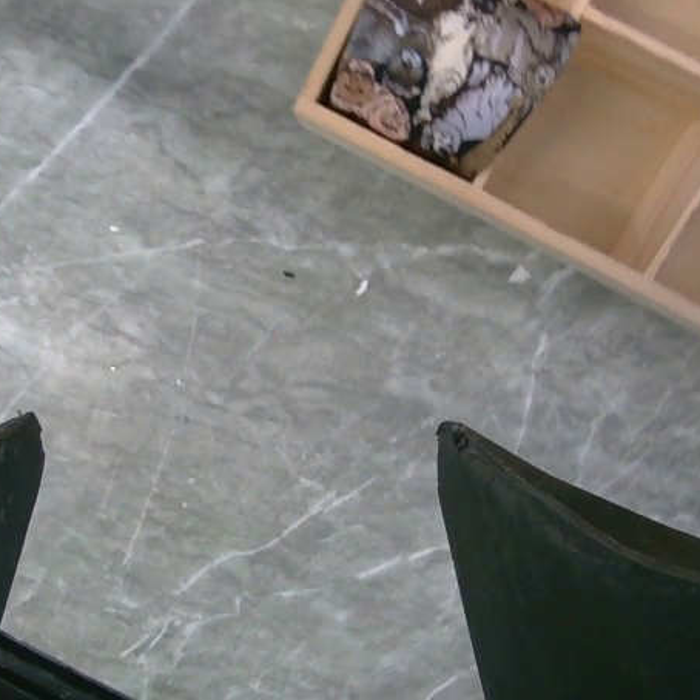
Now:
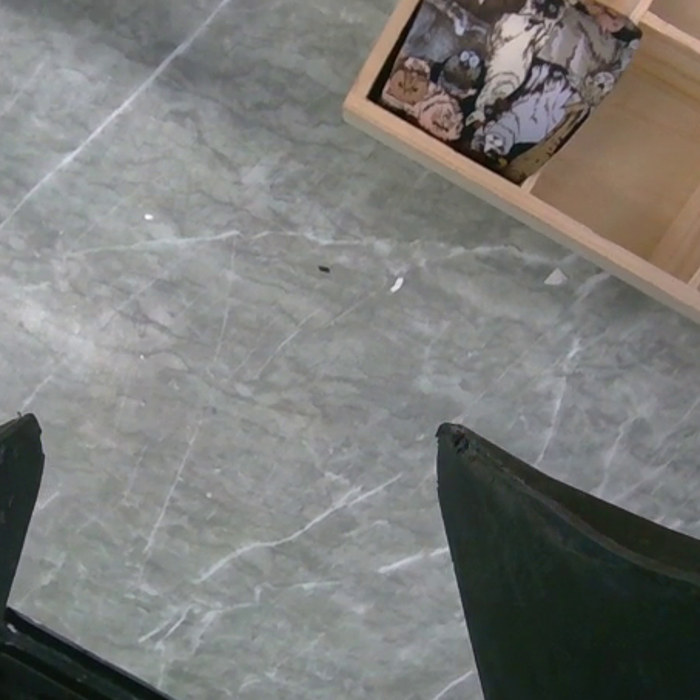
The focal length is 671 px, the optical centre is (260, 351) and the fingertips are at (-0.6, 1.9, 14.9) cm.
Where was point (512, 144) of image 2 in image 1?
[460, 141]
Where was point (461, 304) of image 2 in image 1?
[427, 304]
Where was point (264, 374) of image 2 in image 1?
[234, 382]
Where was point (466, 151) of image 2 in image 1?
[417, 151]
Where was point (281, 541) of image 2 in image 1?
[259, 550]
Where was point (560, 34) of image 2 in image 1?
[499, 30]
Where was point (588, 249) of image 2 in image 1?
[544, 243]
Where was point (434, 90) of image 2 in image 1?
[379, 90]
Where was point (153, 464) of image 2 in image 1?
[128, 476]
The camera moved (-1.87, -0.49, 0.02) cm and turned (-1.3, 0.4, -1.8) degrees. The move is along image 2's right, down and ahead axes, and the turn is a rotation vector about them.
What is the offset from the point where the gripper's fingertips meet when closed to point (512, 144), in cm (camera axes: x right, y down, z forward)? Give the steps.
Same point in image 1: (460, 141)
Lens distortion: small
Corrected for the turn = (460, 141) rotated by (1.3, -0.4, 1.8) degrees = (463, 131)
Shift in x = 463 - 512 = -49 px
Pixels from centre = 463 - 260 = 203 px
Depth = (focal length * move right - pixels from centre * move ahead) / shift = (671 * (-1.87) - 203 * 0.02) / (-49) = (-1254.77 - 4.06) / (-49) = -1258.83 / (-49) = 25.7 cm
Right of the camera = (x - centre x) * depth / focal length = (512 - 260) * 25.7 / 671 = 9.7 cm
Down from the camera = (y - centre y) * depth / focal length = (144 - 351) * 25.7 / 671 = -7.9 cm
Offset = (right, down, depth) - fingertips = (9.7, -7.9, 25.7) - (-0.6, 1.9, 14.9) = (10.3, -9.8, 10.8) cm
Is that point where the fingertips would close? no
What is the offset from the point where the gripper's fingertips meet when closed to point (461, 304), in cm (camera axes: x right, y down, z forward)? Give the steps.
Same point in image 1: (427, 304)
Lens distortion: small
Corrected for the turn = (427, 304) rotated by (1.3, -0.4, 1.8) degrees = (424, 294)
Shift in x = 424 - 461 = -37 px
Pixels from centre = 424 - 260 = 164 px
Depth = (focal length * move right - pixels from centre * move ahead) / shift = (671 * (-1.87) - 164 * 0.02) / (-37) = (-1254.77 - 3.28) / (-37) = -1258.05 / (-37) = 34.0 cm
Right of the camera = (x - centre x) * depth / focal length = (461 - 260) * 34.0 / 671 = 10.2 cm
Down from the camera = (y - centre y) * depth / focal length = (304 - 351) * 34.0 / 671 = -2.4 cm
Offset = (right, down, depth) - fingertips = (10.2, -2.4, 34.0) - (-0.6, 1.9, 14.9) = (10.8, -4.3, 19.1) cm
Is that point where the fingertips would close? no
